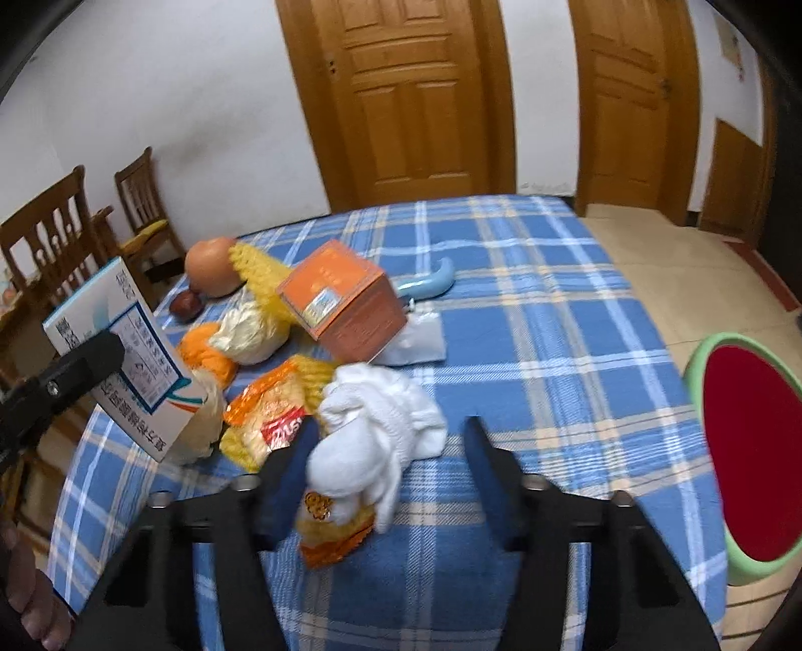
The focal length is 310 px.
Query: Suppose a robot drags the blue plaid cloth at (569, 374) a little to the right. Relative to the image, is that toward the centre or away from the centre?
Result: away from the centre
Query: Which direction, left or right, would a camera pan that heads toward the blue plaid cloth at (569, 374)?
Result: right
